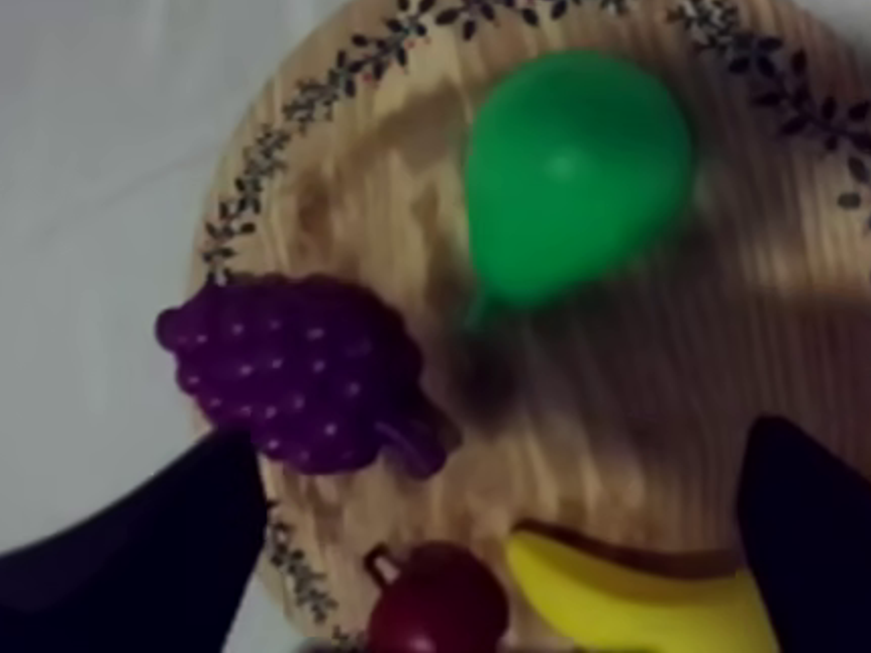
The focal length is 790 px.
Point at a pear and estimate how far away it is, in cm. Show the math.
Location: (574, 176)
Edge pixels: (570, 50), (587, 282)
Span in the image = sqrt((587 - 570)**2 + (282 - 50)**2) = 233 px
Physical span ~ 6.4 cm
Depth = focal length * physical span / span in the image = 790 * 6.4 / 233 = 21.7 cm
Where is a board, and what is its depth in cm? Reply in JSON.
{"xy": [783, 298], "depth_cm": 23.0}
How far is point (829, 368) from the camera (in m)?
0.226
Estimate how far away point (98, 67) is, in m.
0.353
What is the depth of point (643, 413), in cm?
25.3
